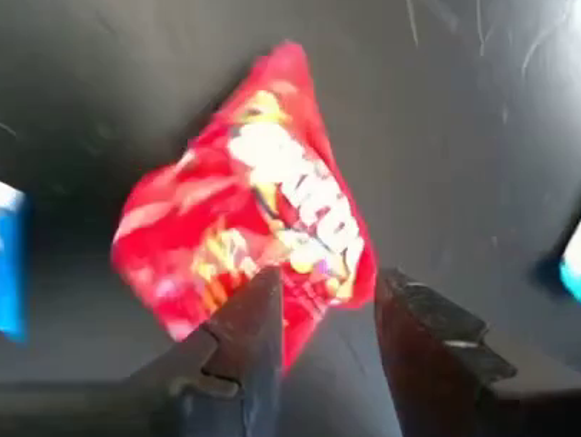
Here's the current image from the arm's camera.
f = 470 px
Lining my fingers up with the red packet at (249, 225) takes a sideways move of 1.9 cm left.
In the gripper's forward direction, the gap from the tips to the red packet at (249, 225) measures 0.7 cm.
To point straight at the red packet at (249, 225), the robot's hand shifts in its camera picture up.
